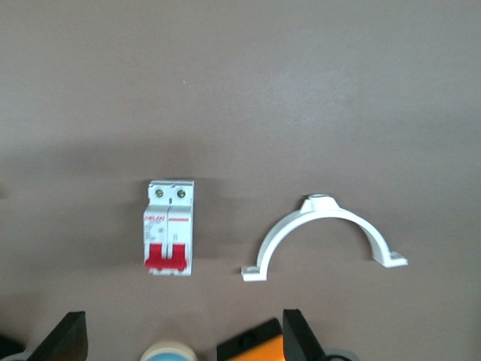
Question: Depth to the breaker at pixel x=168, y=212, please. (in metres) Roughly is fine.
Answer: 0.26 metres

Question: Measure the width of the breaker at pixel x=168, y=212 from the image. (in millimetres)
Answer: 36 millimetres

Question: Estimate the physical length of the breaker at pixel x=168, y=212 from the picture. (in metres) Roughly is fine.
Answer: 0.08 metres

